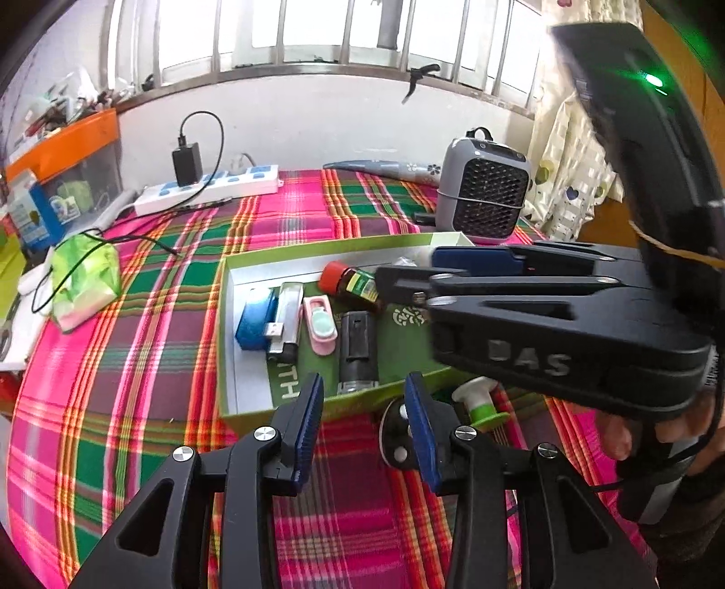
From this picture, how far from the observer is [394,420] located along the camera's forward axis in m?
0.151

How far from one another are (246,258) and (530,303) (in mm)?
221

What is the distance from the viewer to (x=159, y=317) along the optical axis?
208 millimetres

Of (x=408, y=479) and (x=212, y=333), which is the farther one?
(x=212, y=333)

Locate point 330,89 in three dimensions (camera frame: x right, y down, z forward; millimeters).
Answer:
(-67, -469, 461)

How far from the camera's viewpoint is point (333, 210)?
1.202 feet

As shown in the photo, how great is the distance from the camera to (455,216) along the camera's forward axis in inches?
11.88

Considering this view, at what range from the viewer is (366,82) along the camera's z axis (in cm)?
46.5

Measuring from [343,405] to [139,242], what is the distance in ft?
1.161

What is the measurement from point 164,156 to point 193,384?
583 millimetres

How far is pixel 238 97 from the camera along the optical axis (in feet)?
1.375

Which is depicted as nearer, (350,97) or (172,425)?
(172,425)

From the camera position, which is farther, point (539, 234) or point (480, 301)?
point (539, 234)

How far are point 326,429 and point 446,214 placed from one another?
0.268m

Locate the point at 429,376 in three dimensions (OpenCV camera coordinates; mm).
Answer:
(41, 42, 162)

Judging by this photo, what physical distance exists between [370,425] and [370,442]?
12 mm

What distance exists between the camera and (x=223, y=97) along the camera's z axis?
16.04 inches

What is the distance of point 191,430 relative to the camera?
0.486 ft

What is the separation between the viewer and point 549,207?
56.3 centimetres

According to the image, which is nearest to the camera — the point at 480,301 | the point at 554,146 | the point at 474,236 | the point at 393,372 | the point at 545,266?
the point at 480,301

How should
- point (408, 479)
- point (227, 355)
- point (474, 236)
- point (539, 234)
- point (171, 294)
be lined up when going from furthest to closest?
point (539, 234)
point (474, 236)
point (171, 294)
point (227, 355)
point (408, 479)

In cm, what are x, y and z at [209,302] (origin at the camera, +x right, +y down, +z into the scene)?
(-13.8, -0.5, 22.6)

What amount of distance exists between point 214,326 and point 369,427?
0.486 feet
